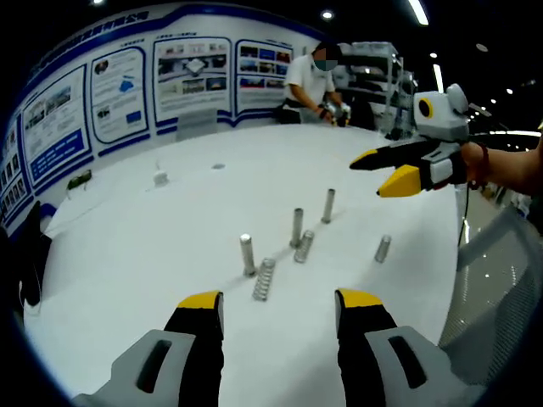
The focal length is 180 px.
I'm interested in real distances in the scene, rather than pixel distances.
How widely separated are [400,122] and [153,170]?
3231mm

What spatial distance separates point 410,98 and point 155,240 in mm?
3788

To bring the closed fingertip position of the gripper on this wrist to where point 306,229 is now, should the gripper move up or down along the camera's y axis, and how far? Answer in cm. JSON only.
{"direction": "up", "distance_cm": 2.5}

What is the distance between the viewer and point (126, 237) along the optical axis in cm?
23.7

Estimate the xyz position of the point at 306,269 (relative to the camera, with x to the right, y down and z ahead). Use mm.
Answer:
(38, 76, 212)

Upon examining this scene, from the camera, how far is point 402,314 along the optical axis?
143 mm

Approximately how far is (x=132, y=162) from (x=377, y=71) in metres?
4.272

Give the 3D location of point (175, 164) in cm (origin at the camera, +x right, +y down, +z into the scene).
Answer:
(-34.5, -15.0, 53.5)

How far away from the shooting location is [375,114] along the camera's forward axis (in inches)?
74.23

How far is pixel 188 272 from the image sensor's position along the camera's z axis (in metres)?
0.199

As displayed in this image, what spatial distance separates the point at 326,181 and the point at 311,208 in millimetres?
134

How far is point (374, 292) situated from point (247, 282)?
0.504 feet

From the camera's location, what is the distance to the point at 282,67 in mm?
2086

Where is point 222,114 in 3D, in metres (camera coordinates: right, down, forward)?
(-0.676, -1.194, 1.996)

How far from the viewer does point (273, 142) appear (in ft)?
2.502

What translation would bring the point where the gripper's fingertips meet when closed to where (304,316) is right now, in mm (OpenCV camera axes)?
(25, 53, 43)

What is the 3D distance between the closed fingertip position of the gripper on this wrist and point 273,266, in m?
0.097

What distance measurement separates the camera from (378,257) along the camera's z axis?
0.700ft

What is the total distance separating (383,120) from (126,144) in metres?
3.085

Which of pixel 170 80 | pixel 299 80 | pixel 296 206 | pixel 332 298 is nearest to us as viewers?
pixel 332 298

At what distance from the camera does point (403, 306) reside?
0.151 m

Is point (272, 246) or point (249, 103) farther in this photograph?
point (249, 103)

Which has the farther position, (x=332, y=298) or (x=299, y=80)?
(x=299, y=80)

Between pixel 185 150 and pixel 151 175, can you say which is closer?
pixel 151 175

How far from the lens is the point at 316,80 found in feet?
4.196

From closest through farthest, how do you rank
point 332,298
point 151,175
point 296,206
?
point 332,298, point 296,206, point 151,175

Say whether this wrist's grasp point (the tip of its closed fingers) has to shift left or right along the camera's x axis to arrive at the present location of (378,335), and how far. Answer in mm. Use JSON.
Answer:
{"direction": "right", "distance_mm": 40}
